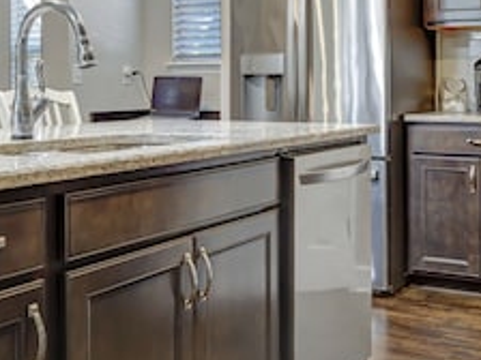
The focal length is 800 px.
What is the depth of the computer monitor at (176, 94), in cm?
519.9
